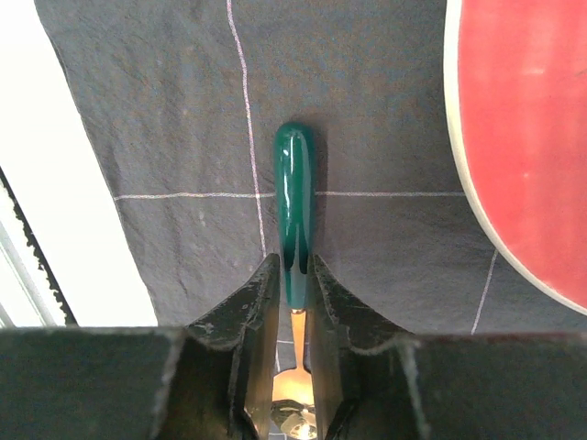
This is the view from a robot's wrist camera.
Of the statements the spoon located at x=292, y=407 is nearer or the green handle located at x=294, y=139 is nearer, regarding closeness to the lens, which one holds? the green handle is nearer
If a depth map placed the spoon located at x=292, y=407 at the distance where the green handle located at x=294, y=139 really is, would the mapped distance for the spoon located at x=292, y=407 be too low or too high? too low
